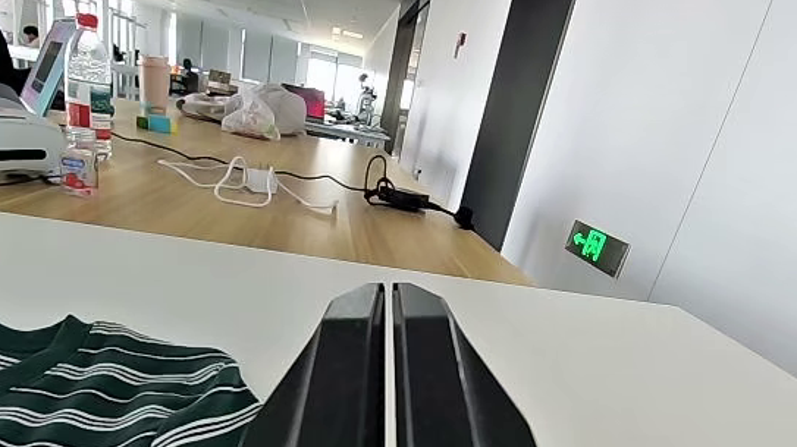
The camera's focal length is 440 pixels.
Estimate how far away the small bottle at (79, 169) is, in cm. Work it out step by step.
Real size ≈ 8.3 cm
Edges: (79, 128), (79, 195)
Size in the image = 195 - 128 = 67 px
Depth = focal length · real size / size in the image = 440 · 8.3 / 67 = 54.5 cm
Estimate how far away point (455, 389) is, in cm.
6.5
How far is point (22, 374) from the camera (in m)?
0.240
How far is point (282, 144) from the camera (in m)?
1.294
